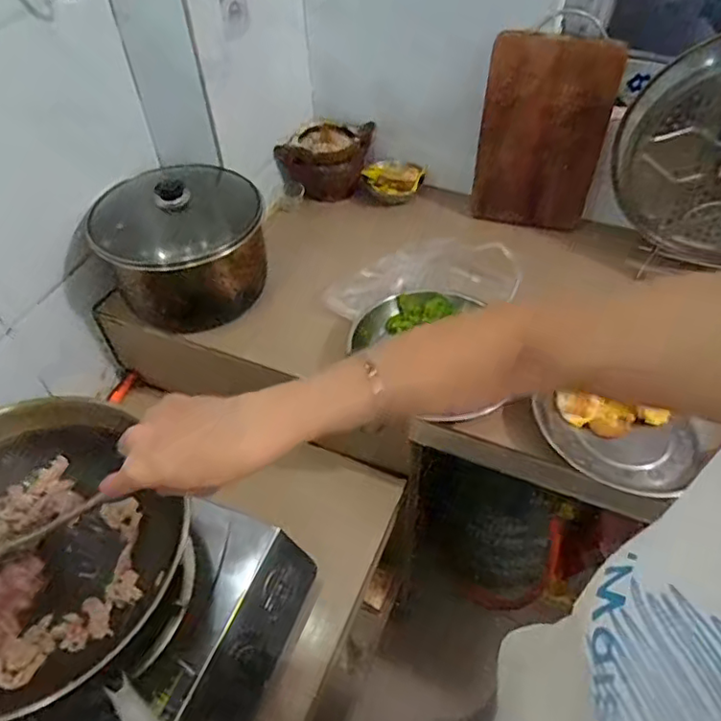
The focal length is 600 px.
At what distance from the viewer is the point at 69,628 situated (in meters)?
0.591

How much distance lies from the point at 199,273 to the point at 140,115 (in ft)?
0.780

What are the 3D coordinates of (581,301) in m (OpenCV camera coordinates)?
(0.377, -0.101, 1.023)

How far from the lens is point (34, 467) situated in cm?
70.2

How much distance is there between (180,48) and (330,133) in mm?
324

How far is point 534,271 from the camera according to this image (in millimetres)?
1037

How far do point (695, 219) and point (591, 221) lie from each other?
17.6cm

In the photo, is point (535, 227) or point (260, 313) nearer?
point (260, 313)

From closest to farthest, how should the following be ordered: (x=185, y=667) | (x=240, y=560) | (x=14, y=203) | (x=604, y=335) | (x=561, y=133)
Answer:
1. (x=185, y=667)
2. (x=240, y=560)
3. (x=14, y=203)
4. (x=561, y=133)
5. (x=604, y=335)

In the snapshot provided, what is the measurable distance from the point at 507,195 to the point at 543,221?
0.082 meters

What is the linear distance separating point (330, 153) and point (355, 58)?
0.329 m

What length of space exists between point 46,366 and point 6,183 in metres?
0.275

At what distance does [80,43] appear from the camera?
2.365ft

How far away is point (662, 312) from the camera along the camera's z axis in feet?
3.183

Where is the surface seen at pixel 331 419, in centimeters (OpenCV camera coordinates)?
(-2.1, 4.2, 43.0)

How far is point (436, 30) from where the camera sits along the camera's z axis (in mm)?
1058

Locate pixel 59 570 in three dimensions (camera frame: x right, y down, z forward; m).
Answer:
(-0.317, 0.222, 0.632)

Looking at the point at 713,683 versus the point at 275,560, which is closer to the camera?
the point at 713,683

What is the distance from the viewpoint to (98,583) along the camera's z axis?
62.3 centimetres

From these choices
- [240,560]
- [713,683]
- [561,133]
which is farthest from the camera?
[561,133]

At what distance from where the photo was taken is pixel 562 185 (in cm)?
98.7

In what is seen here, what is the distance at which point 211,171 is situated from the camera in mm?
869

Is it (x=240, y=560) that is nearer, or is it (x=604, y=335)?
(x=240, y=560)
